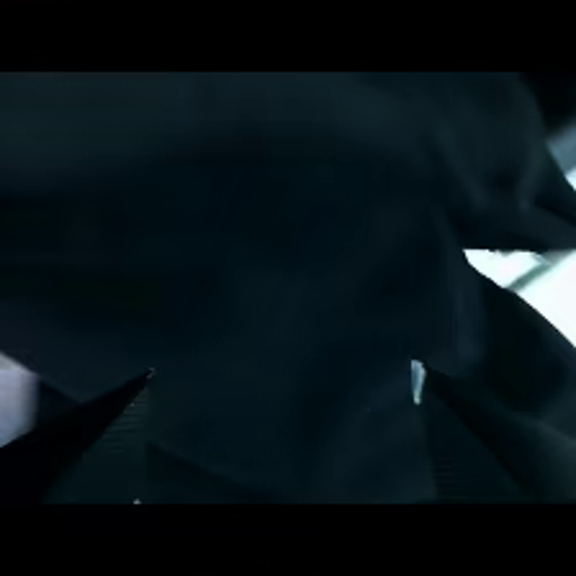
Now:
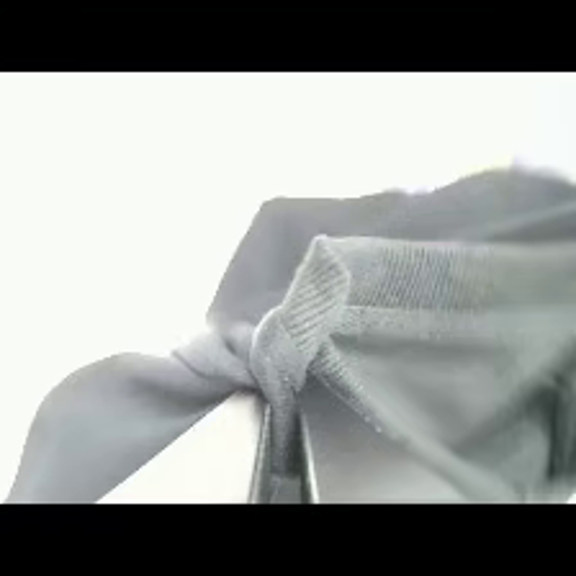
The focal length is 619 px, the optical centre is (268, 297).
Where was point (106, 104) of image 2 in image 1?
out of view
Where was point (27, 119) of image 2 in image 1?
out of view
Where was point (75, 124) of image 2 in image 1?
out of view
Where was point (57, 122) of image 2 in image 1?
out of view
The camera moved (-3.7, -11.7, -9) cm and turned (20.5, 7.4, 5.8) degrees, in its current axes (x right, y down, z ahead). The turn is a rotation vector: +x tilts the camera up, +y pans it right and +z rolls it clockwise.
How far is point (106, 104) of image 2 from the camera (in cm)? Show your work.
Match in image 1: out of view, so can't triangulate
Depth by eye ≈ 45.0 cm
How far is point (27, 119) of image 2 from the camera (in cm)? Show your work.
Match in image 1: out of view, so can't triangulate
Depth by eye ≈ 43.2 cm
